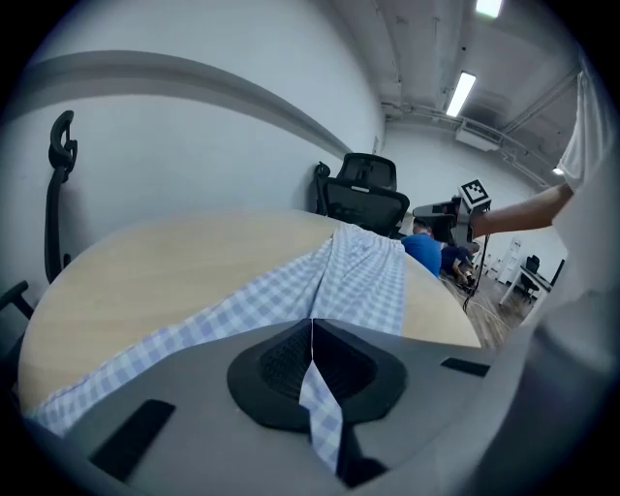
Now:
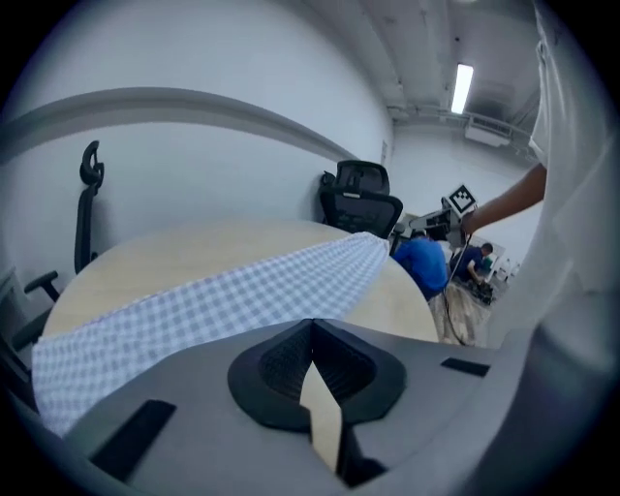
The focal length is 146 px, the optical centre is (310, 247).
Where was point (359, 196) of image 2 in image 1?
[368, 190]
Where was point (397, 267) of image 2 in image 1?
[419, 271]
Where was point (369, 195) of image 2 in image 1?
[377, 190]
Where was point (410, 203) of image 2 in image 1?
hidden
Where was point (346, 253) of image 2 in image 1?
[373, 253]
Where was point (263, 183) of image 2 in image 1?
[257, 171]
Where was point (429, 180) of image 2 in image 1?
[417, 177]
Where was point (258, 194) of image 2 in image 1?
[250, 182]
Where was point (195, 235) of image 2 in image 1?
[188, 231]
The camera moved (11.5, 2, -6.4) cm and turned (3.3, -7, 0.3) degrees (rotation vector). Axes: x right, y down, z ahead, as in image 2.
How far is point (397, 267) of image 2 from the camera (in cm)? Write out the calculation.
In image 1: (419, 271)
Lens distortion: too large to triangulate
Depth by eye ≈ 39.1 cm
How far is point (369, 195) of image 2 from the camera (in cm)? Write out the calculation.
In image 1: (377, 190)
Lens distortion: too large to triangulate
Depth by eye ≈ 71.7 cm
